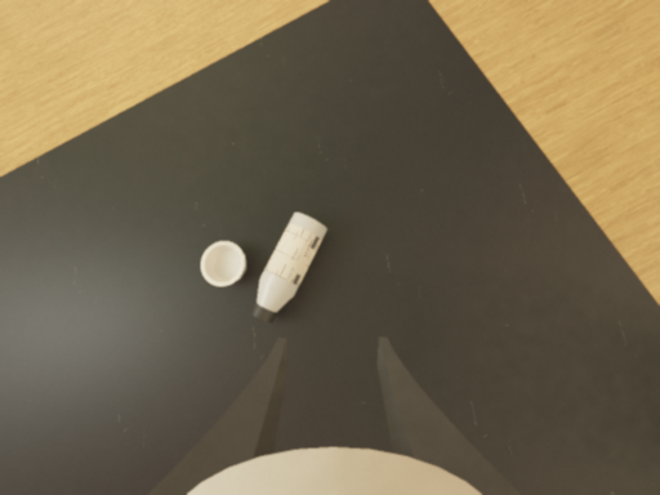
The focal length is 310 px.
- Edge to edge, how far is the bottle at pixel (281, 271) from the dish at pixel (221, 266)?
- Around 2.6 cm
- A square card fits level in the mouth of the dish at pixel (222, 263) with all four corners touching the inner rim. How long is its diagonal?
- Around 4.7 cm
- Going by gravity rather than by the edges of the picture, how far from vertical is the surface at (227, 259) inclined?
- Around 89°
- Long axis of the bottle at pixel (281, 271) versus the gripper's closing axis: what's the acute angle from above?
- Around 63°
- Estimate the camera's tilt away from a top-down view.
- Around 12°
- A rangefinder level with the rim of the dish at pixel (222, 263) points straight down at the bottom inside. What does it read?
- Around 1.8 cm
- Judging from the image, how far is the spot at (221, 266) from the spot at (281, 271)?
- Around 10.0 cm
